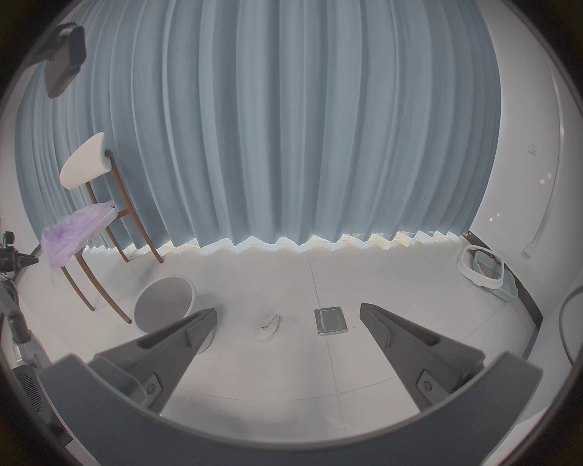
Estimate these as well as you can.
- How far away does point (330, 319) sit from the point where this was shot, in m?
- The camera is 0.582 metres from point (330, 319).
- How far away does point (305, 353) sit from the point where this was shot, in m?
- The camera is 0.473 metres from point (305, 353).
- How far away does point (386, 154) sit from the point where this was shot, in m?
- The camera is 0.602 metres from point (386, 154).
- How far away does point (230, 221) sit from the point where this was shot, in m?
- The camera is 0.810 metres from point (230, 221).
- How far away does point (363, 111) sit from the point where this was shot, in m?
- The camera is 0.517 metres from point (363, 111).
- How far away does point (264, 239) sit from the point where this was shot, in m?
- The camera is 0.921 metres from point (264, 239).
